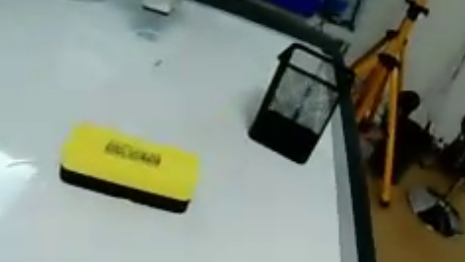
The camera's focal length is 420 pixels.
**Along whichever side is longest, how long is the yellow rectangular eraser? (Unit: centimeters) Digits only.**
10.9

